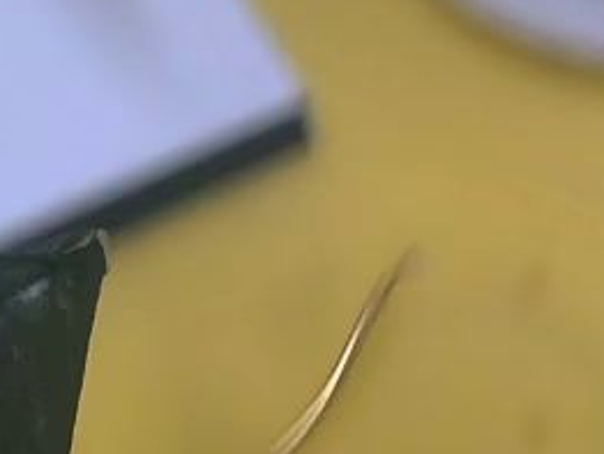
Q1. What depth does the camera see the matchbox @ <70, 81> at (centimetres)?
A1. 20.1

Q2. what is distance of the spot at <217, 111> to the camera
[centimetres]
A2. 19.9

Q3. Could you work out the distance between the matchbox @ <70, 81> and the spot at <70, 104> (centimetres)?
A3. 0.6

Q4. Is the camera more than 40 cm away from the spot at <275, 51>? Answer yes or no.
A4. No

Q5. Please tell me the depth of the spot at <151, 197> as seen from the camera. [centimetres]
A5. 19.4

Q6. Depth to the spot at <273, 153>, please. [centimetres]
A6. 20.2

